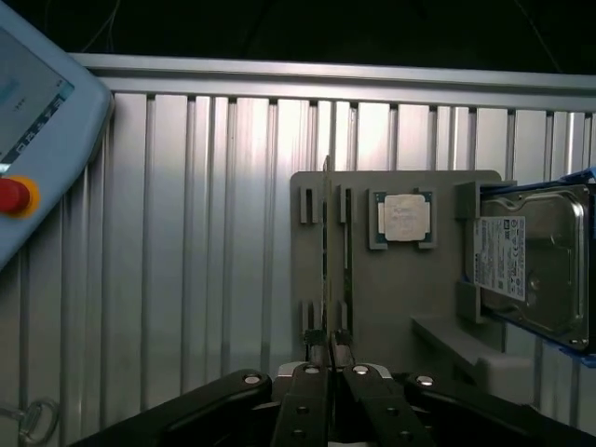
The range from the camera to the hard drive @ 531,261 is 254 mm.
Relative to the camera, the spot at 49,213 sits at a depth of 356 mm.
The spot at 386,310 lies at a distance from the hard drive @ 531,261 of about 139 mm.
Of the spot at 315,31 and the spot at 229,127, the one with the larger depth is the spot at 315,31.
